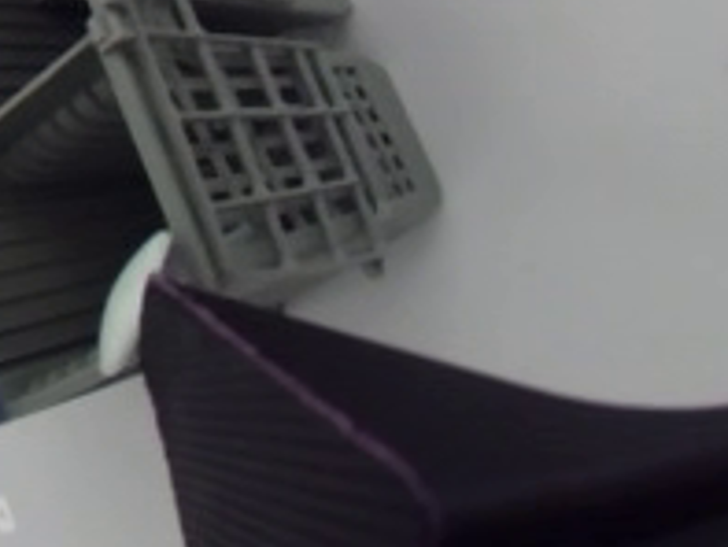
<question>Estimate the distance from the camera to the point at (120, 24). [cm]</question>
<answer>13.6 centimetres</answer>
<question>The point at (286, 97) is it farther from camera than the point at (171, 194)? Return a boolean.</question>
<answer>true</answer>
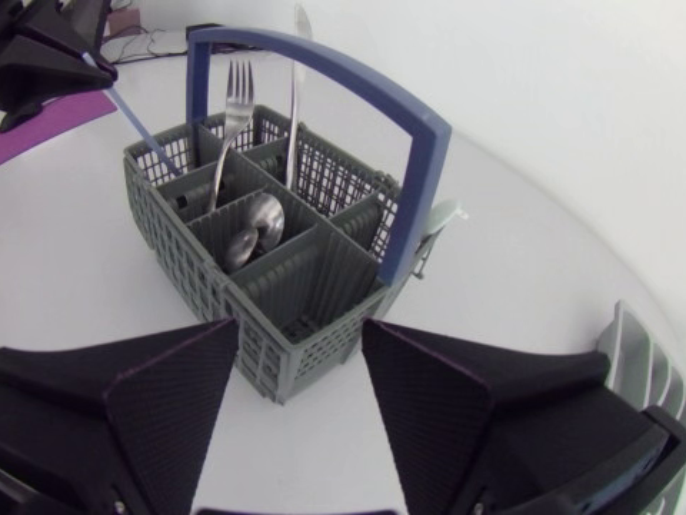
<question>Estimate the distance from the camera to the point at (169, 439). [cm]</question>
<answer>6.0 centimetres</answer>
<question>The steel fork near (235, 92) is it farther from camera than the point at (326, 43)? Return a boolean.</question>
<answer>false</answer>
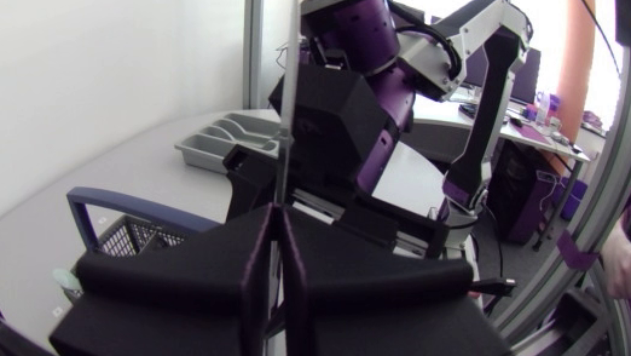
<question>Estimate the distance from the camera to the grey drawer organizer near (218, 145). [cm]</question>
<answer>68.5 centimetres</answer>
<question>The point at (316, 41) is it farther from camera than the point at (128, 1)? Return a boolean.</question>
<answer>false</answer>
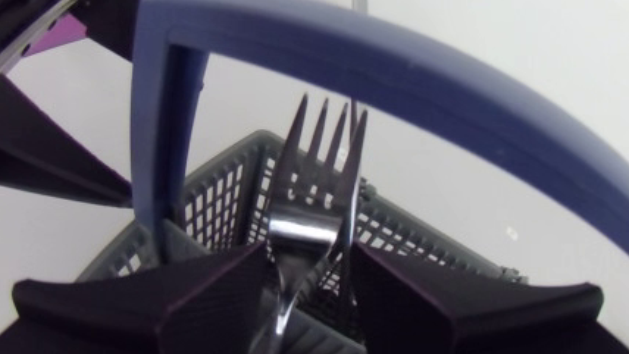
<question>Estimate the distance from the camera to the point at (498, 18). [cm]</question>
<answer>49.3 centimetres</answer>
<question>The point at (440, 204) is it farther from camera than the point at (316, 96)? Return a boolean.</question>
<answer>false</answer>
